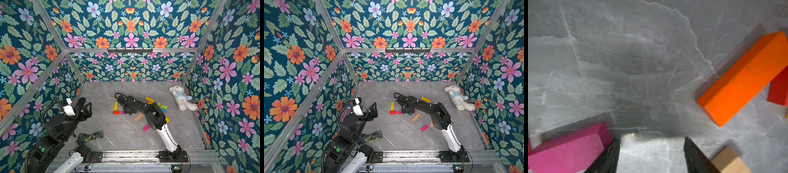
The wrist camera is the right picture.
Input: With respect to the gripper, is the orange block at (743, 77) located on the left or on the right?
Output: right
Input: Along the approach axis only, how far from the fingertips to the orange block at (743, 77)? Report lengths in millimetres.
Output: ~21 millimetres
